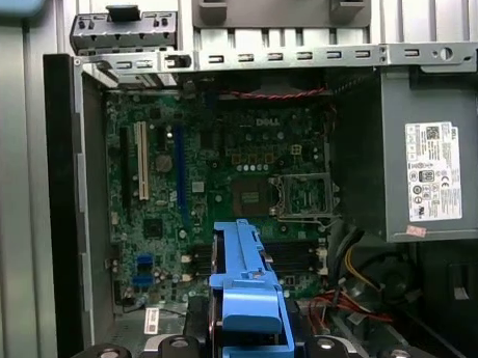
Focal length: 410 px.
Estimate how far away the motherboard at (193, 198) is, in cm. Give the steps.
Physical size ~ 24.7 cm
Opposite edges: (109, 201), (332, 195)
Size in the image = sqrt((332 - 109)**2 + (201 - 195)**2) = 223 px
Depth = focal length * physical size / size in the image = 410 * 24.7 / 223 = 45.4 cm
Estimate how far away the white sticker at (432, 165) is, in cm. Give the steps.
Physical size ~ 7.8 cm
Opposite edges: (431, 122), (435, 220)
Size in the image = sqrt((435 - 431)**2 + (220 - 122)**2) = 98 px
Depth = focal length * physical size / size in the image = 410 * 7.8 / 98 = 32.6 cm
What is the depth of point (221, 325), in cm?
12.3
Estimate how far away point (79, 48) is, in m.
0.350
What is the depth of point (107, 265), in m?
0.447
